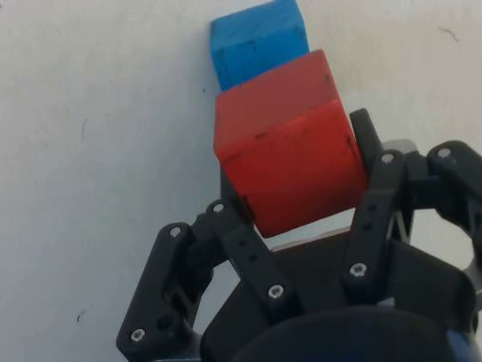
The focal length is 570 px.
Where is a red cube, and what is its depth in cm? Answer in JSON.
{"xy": [289, 156], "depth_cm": 19.1}
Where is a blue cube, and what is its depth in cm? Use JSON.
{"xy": [256, 42], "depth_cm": 28.5}
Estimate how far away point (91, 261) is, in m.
0.439
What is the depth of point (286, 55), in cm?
28.8
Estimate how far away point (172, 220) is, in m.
0.415
